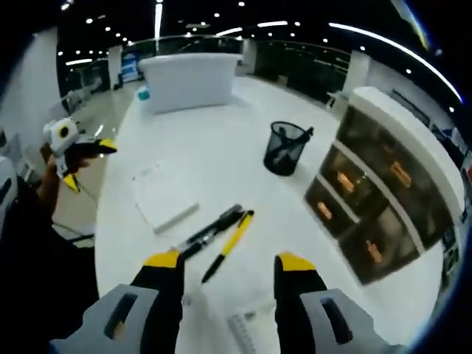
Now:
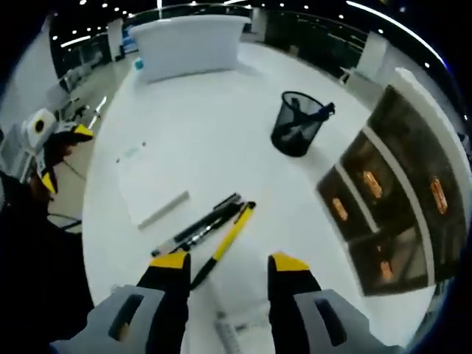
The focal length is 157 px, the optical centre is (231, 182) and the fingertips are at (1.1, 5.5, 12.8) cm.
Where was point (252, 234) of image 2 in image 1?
[253, 236]
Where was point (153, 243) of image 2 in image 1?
[168, 245]
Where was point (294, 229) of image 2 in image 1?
[288, 231]
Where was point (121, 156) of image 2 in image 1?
[136, 175]
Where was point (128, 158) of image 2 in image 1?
[144, 176]
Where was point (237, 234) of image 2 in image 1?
[241, 235]
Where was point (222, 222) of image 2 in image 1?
[227, 226]
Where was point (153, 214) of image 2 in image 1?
[167, 221]
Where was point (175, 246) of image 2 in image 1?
[188, 246]
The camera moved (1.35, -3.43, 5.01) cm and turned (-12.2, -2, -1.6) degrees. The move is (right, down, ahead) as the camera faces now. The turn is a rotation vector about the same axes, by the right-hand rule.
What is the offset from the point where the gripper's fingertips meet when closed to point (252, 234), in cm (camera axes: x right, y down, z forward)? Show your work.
Same point in image 1: (253, 236)
Lens distortion: small
Without the rotation = (253, 236) rotated by (12.2, 2, 1.6) degrees = (256, 201)
Shift in y = 201 - 234 = -33 px
Pixels from centre = 201 - 182 = 19 px
Depth = (focal length * move down - pixels from centre * move ahead) / shift = (157 * (-3.43) - 19 * 5.01) / (-33) = (-538.51 - 95.19) / (-33) = -633.7 / (-33) = 19.2 cm
Right of the camera ≈ 2.7 cm
Down from the camera ≈ 6.7 cm
From the fingertips = (right, down, depth) - fingertips = (2.7, 6.7, 19.2) - (1.1, 5.5, 12.8) = (1.6, 1.2, 6.4) cm
Would closing now pinch that exact spot? no
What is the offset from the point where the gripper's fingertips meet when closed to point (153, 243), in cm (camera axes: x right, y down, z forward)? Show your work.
Same point in image 1: (168, 245)
Lens distortion: noticeable, but triangulation still works here
Without the rotation = (168, 245) rotated by (12.2, 2, 1.6) degrees = (177, 207)
Shift in y = 207 - 243 = -36 px
Pixels from centre = 207 - 182 = 25 px
Depth = (focal length * move down - pixels from centre * move ahead) / shift = (157 * (-3.43) - 25 * 5.01) / (-36) = (-538.51 - 125.25) / (-36) = -663.76 / (-36) = 18.4 cm
Right of the camera ≈ -10.8 cm
Down from the camera ≈ 8.4 cm
From the fingertips = (right, down, depth) - fingertips = (-10.8, 8.4, 18.4) - (1.1, 5.5, 12.8) = (-11.9, 2.9, 5.6) cm
Would closing now pinch that exact spot? no
